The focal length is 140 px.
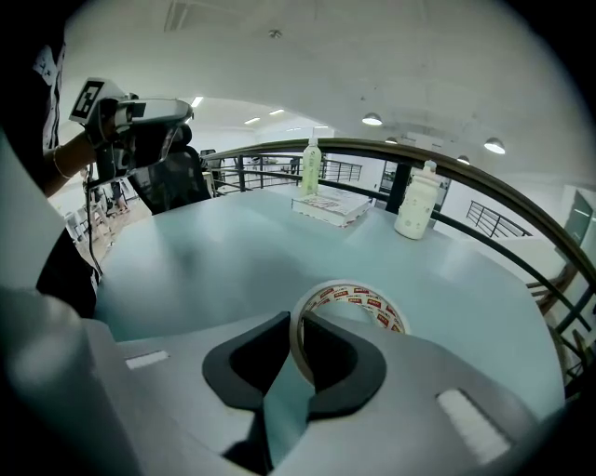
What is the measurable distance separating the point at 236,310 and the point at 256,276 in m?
0.058

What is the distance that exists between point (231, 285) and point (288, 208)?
0.323 meters

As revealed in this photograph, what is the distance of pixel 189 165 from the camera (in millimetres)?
553

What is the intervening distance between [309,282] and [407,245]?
266 mm

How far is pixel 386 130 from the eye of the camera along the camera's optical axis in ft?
15.497

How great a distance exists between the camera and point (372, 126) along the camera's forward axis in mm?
4718

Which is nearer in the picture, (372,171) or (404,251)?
(404,251)

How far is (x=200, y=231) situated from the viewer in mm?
301

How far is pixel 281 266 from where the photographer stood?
21.7 centimetres

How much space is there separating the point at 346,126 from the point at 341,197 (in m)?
6.298

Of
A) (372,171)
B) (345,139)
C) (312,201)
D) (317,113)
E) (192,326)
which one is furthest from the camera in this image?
(372,171)

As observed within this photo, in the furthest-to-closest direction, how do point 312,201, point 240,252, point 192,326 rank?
point 312,201
point 240,252
point 192,326

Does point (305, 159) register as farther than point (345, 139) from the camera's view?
No

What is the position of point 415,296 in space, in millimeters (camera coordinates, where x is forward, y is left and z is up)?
(164, -177, -83)

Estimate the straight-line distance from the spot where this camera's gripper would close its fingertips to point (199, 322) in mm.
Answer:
110

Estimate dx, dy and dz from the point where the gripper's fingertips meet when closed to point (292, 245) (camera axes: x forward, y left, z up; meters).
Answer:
(0.162, 0.000, 0.043)

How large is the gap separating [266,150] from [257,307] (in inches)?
45.96

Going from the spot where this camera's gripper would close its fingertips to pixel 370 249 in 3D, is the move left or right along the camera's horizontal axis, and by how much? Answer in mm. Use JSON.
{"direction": "right", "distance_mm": 157}

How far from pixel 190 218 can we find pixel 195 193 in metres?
0.331

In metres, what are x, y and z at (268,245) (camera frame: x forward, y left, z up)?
(0.263, 0.052, -0.010)

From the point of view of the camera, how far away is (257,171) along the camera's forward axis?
120.1 centimetres

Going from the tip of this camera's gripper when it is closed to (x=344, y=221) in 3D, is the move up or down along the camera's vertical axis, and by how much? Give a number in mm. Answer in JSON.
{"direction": "up", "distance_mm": 101}

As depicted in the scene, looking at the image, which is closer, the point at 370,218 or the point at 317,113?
the point at 370,218

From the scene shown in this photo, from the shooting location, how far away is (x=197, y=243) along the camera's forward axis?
0.258m

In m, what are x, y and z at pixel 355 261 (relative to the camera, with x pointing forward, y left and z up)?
(0.233, -0.102, -0.037)

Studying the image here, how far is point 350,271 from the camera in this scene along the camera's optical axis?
0.691 feet

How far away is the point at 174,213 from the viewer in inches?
15.61
